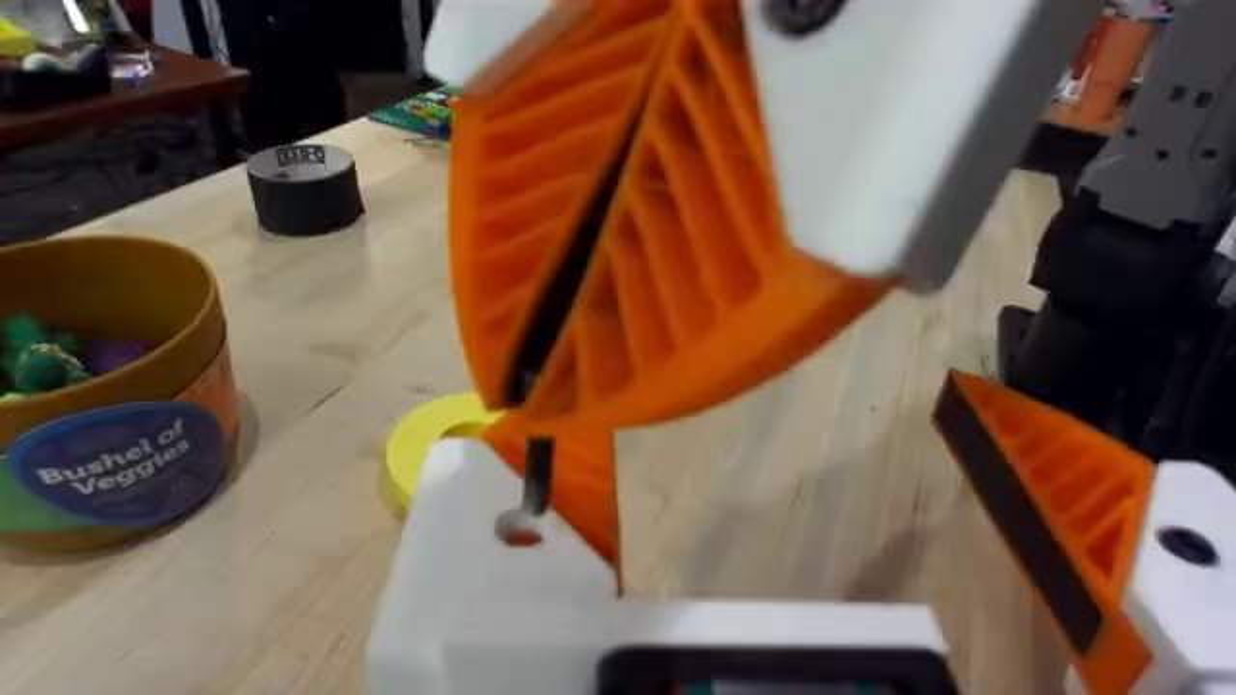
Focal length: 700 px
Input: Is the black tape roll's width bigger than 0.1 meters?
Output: no
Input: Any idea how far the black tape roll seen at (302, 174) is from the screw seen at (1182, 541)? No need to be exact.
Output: 0.60 meters
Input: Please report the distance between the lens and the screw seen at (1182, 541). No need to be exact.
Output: 0.14 meters
